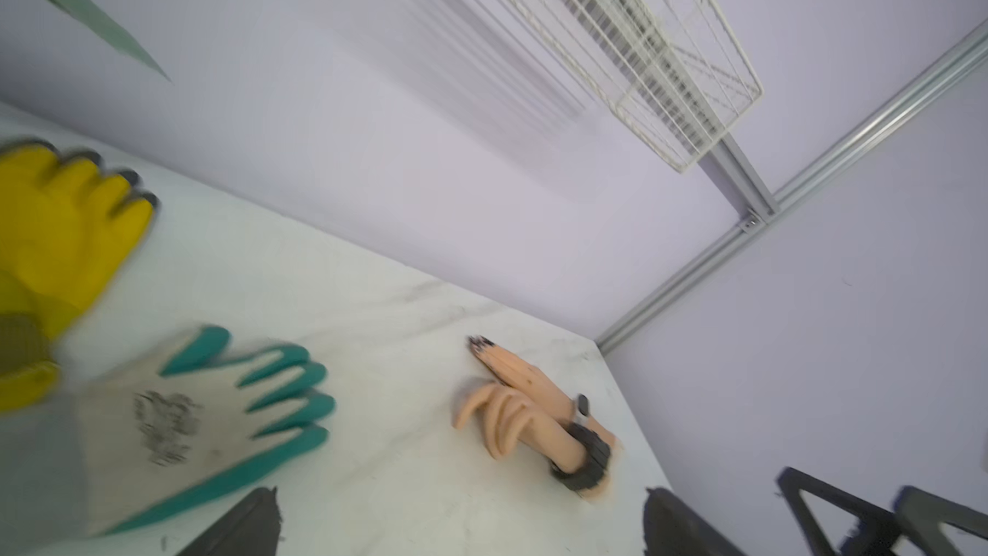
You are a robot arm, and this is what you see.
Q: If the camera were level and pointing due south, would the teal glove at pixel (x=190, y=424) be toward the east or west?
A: east
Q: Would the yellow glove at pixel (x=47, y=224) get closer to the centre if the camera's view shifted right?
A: no
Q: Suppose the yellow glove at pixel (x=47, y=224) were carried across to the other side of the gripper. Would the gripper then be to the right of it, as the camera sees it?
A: no
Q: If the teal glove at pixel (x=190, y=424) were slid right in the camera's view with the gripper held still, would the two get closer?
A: yes
